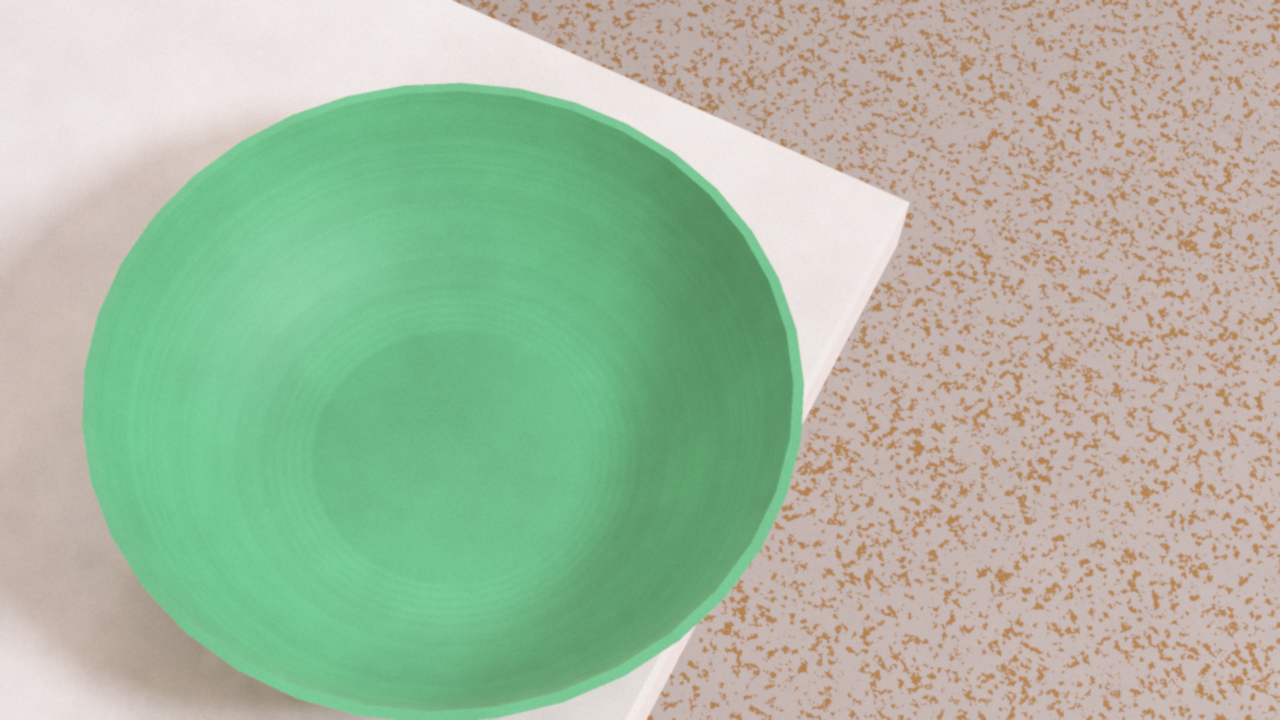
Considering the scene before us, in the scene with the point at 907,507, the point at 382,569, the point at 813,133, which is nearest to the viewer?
the point at 382,569

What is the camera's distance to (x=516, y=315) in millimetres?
626

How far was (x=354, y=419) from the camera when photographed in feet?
1.998

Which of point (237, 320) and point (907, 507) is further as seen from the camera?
point (907, 507)

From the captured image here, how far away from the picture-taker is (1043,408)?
1.606 m

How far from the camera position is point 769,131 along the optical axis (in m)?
1.716

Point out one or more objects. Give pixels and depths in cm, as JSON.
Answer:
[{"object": "bowl", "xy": [443, 402], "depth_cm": 61.3}]

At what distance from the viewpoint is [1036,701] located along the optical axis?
149.4 cm

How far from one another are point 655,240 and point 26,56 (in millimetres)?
219

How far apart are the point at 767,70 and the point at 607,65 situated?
134 millimetres

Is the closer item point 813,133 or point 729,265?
point 729,265

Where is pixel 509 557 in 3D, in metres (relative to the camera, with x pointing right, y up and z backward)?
(-0.037, -0.056, -0.591)

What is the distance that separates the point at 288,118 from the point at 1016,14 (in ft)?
4.191

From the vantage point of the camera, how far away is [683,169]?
59.8cm

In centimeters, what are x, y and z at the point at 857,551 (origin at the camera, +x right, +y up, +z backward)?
(16.1, -14.2, -154.3)

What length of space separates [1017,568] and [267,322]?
102.2 cm

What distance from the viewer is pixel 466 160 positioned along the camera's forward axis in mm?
621

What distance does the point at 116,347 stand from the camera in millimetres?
570
